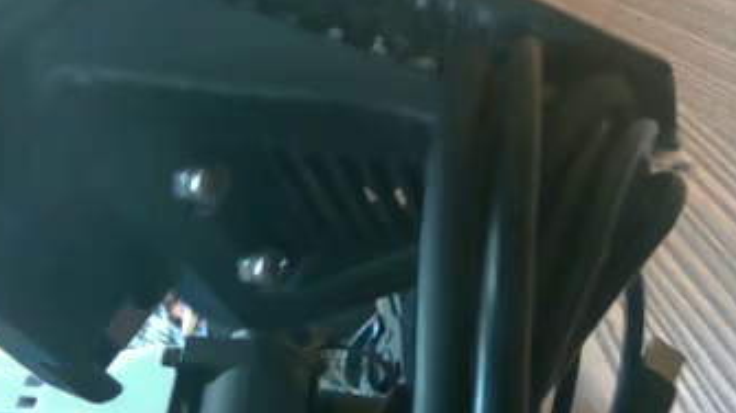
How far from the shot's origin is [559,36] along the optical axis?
9.1cm

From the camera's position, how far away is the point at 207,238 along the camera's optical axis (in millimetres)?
113

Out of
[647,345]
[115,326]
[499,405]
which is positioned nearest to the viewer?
[499,405]

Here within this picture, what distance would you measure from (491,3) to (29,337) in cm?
8.9

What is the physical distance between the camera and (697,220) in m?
0.303

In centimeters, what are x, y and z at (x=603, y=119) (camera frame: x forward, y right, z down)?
(8.9, 3.1, -1.1)

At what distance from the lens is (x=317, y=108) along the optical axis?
87mm

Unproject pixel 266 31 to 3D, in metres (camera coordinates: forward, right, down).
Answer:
(0.092, -0.013, -0.022)

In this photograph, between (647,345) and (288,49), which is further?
(647,345)

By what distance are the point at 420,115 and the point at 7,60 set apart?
52 mm

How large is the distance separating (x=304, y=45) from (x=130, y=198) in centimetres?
3.6

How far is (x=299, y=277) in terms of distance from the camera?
0.384ft

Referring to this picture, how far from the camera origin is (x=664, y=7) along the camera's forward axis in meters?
0.363

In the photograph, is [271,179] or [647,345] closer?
[271,179]

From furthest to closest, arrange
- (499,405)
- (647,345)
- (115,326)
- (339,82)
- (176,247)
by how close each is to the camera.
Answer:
(647,345) > (115,326) > (176,247) > (339,82) > (499,405)

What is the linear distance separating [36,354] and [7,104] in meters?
0.049

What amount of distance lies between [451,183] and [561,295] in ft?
0.079

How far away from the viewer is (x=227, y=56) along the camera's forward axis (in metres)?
0.090

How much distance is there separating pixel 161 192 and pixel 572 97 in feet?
0.194

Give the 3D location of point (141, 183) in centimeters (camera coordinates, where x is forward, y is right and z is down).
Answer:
(10.4, -3.1, -0.3)

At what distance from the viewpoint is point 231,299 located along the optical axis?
0.397 feet

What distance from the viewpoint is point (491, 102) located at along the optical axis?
0.250ft

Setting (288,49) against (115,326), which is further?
(115,326)
